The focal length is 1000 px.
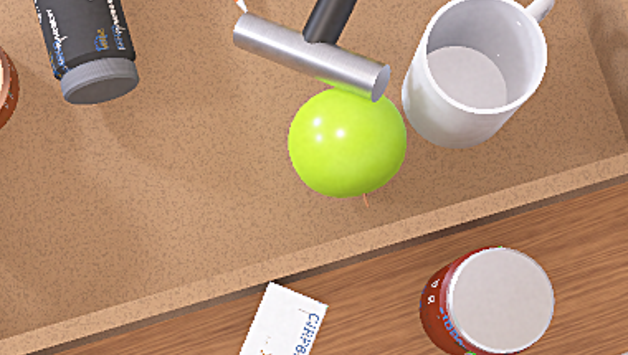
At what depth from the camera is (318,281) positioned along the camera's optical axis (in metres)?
0.732

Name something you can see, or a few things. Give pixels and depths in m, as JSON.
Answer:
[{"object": "box", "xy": [275, 350], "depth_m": 0.646}]

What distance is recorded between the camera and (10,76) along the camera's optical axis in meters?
0.720

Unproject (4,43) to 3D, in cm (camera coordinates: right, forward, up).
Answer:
(-23.5, 75.4, 10.1)

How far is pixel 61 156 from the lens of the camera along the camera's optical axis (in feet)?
2.428

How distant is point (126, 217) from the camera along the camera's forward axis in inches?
28.86

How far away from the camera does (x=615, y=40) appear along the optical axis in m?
0.726

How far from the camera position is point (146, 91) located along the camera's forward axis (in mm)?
751

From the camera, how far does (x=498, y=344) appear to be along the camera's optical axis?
61.0 cm

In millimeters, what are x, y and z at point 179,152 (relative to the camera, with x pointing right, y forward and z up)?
(-101, 743, 18)

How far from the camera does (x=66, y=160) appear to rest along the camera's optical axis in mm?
739
